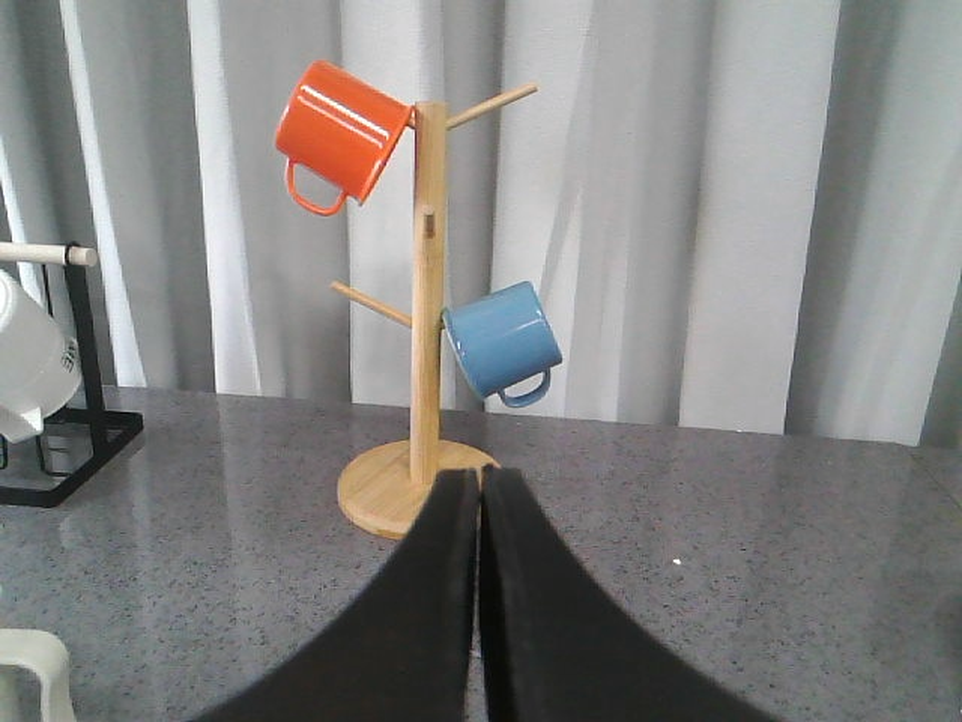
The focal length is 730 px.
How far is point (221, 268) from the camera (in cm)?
68.8
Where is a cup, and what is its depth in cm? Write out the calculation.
Location: (499, 334)
Edge pixels: (460, 367), (550, 331)
Span in pixels = √((550 - 460)² + (367 - 331)²) = 97 px
Actual span ≈ 6.7 cm
Distance = focal length · actual span / span in pixels = 730 · 6.7 / 97 = 50.4 cm
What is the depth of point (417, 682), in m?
0.061
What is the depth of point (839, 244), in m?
0.625
